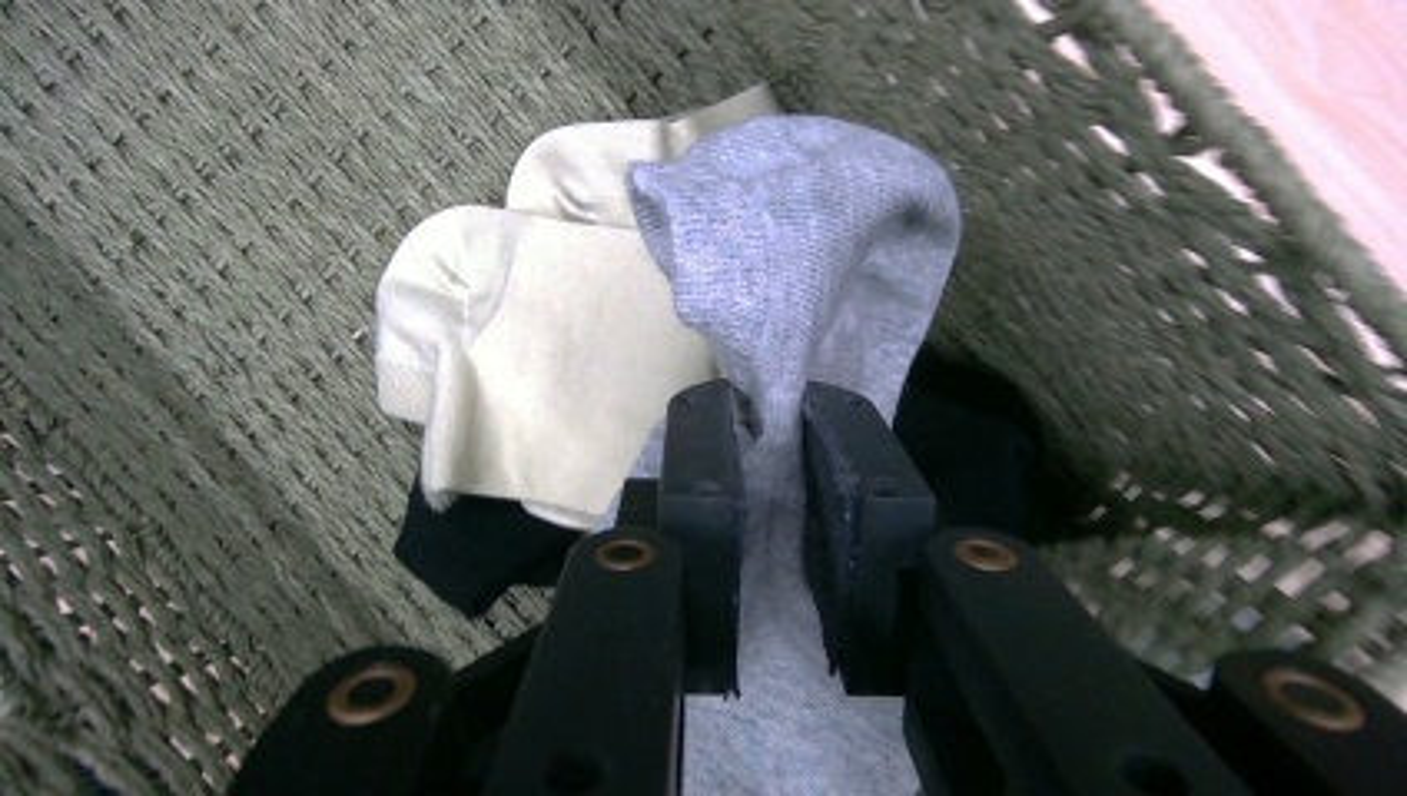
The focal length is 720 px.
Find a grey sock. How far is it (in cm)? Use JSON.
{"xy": [798, 220], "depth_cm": 9.2}
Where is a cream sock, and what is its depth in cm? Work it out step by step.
Location: (539, 353)
Opposite edges: (519, 498), (562, 223)
Apparent span = √((562 − 519)² + (498 − 223)²) = 278 px
Physical span ≈ 7.7 cm
Depth = focal length × physical span / apparent span = 720 × 7.7 / 278 = 19.9 cm
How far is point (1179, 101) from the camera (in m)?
0.11
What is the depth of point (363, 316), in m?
0.23
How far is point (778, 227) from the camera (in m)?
0.09
